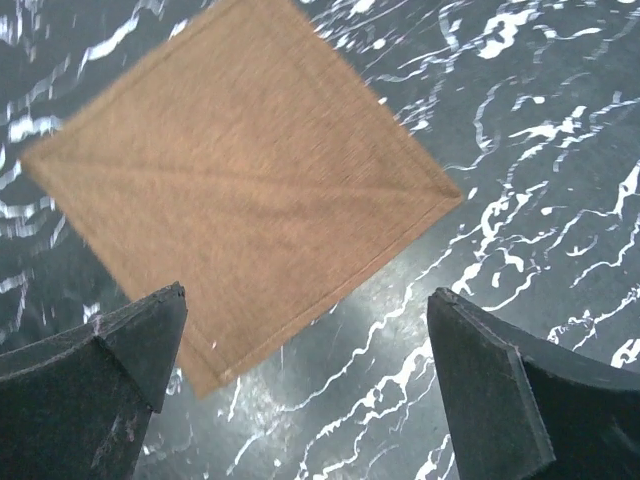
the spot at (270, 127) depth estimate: 14 inches.
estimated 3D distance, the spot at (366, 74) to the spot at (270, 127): 4 inches.
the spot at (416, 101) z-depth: 14 inches.
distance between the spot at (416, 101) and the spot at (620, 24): 7 inches.
